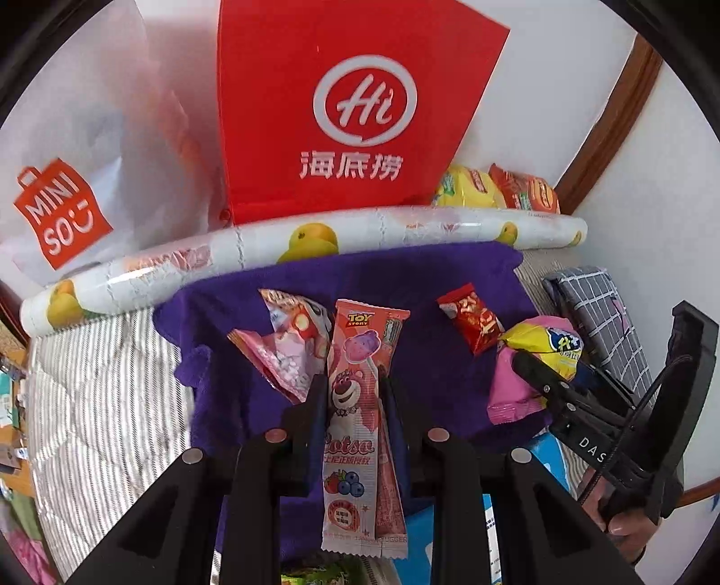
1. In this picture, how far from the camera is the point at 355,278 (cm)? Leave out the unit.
24.8
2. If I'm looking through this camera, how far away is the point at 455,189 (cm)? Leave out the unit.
32.4
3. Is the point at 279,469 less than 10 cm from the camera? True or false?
true
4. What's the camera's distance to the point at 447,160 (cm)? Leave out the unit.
24.5
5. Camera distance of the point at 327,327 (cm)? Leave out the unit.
18.9
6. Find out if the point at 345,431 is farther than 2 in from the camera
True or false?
true
